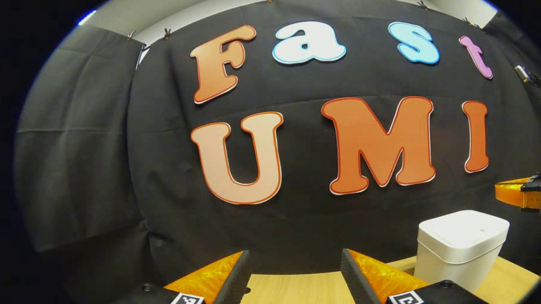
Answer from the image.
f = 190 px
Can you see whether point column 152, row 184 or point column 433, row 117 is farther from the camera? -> point column 152, row 184
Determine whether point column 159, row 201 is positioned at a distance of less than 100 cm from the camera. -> Yes
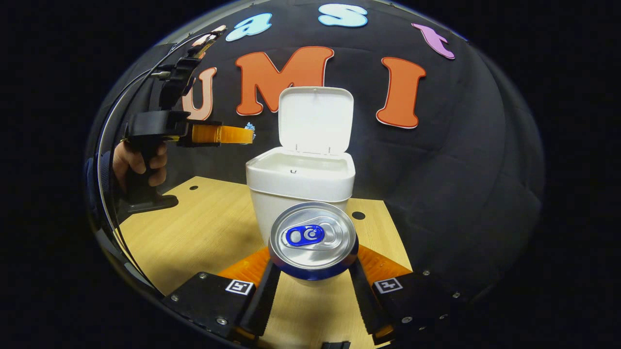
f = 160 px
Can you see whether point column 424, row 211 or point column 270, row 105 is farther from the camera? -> point column 424, row 211
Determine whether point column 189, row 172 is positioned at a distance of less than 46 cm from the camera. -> No
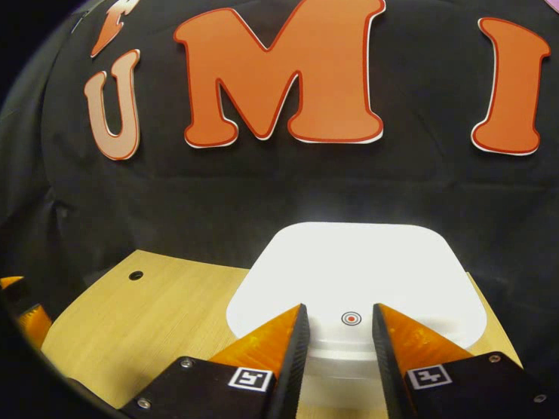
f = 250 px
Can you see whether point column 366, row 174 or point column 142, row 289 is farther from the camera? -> point column 142, row 289
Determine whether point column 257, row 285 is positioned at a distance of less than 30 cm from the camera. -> Yes
